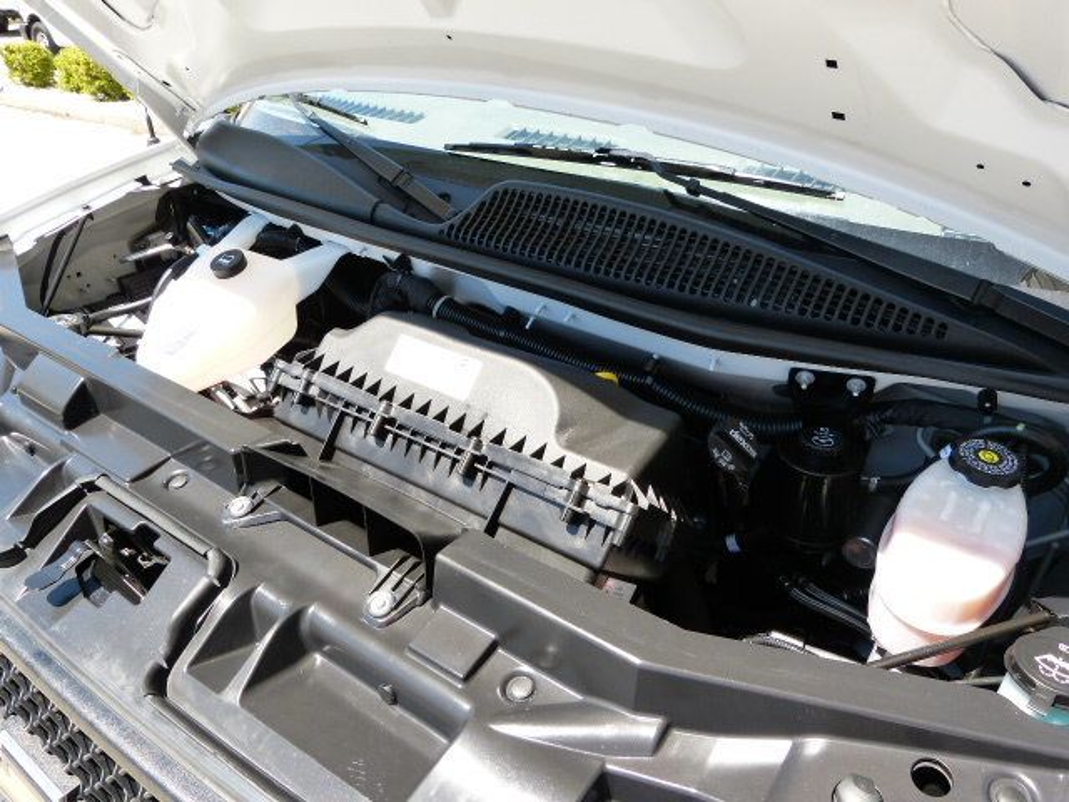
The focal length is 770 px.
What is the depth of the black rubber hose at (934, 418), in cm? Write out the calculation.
Endpoints: (865, 415), (989, 421)
Actual span ≈ 10.6 cm
Span in the image = √((989 − 865)² + (421 − 415)²) = 124 px
Depth = focal length × actual span ÷ span in the image = 770 × 10.6 ÷ 124 = 65.8 cm
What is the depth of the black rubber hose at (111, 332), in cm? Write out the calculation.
Endpoints: (88, 329), (142, 334)
Actual span ≈ 8.0 cm
Span in the image = √((142 − 88)² + (334 − 329)²) = 54 px
Depth = focal length × actual span ÷ span in the image = 770 × 8.0 ÷ 54 = 114.1 cm
